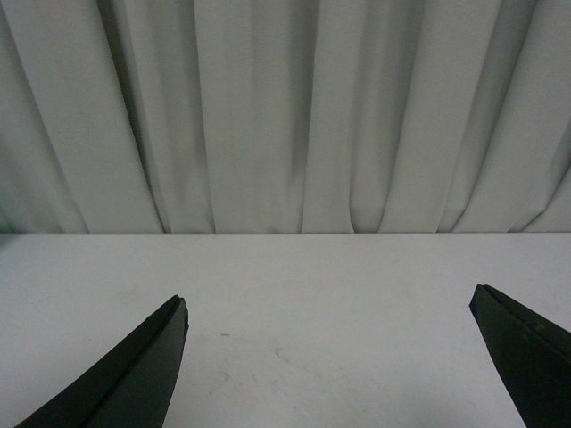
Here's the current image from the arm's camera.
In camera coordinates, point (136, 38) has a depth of 41 cm.
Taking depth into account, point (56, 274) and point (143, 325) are 53 cm apart.
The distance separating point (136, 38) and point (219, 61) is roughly 10 cm.
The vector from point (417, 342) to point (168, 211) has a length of 41 cm.
